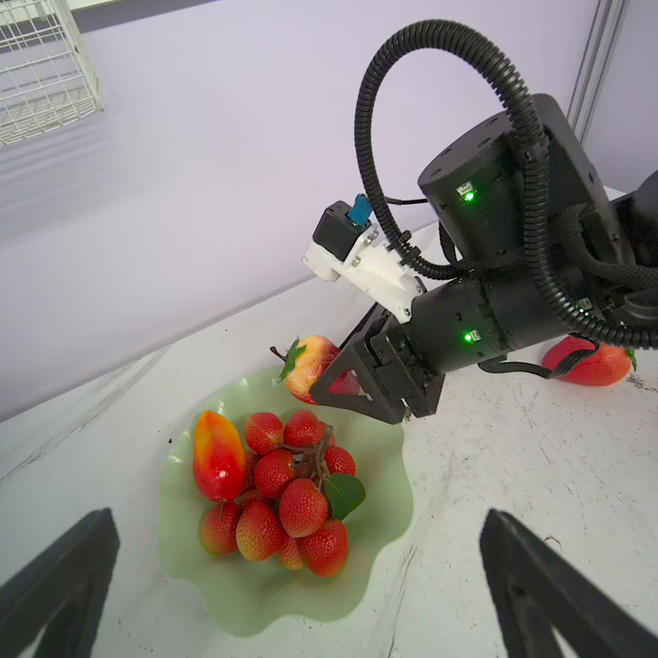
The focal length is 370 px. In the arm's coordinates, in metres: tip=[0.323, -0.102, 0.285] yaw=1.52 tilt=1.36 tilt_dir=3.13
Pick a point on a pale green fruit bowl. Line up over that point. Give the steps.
Pale green fruit bowl: at (250, 593)
Going straight down, the gripper lands: below the picture
Gap right in the picture ≈ -0.076 m
Gap up in the picture ≈ 0.058 m
Picture right, in the arm's axes = (cos(yaw), sin(yaw)) = (cos(1.52), sin(1.52)) = (0.051, 0.999)
Picture up, in the arm's axes = (-sin(yaw), cos(yaw)) = (-0.999, 0.051)
Move = gap right × picture right + gap up × picture up = -0.076 × (0.051, 0.999) + 0.058 × (-0.999, 0.051) = (-0.062, -0.073) m
Goal = tip + move = (0.323, -0.102) + (-0.062, -0.073) = (0.261, -0.175) m
Distance to move = √((-0.062)² + (-0.073)²) = 0.096 m
Lined up before the move (within 0.02 m)? 0.096 ≥ 0.02, so no
